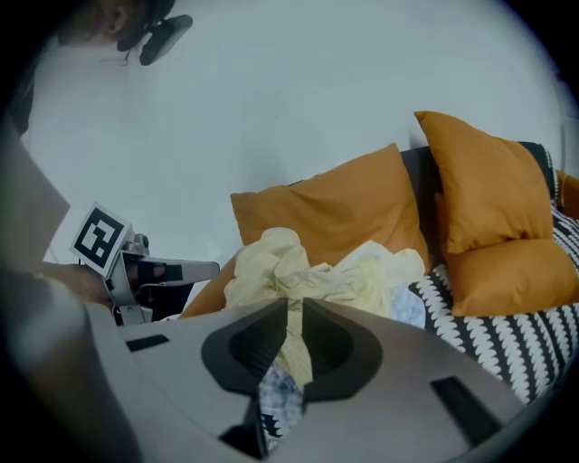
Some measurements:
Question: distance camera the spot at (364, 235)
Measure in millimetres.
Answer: 291 millimetres

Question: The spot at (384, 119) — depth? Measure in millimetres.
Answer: 330 millimetres

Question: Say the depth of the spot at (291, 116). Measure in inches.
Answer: 16.5 inches

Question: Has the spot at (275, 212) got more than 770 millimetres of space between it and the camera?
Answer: no

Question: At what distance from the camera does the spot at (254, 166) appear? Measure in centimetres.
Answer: 56.3 centimetres

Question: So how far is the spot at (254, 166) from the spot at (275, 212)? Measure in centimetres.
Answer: 35.2 centimetres

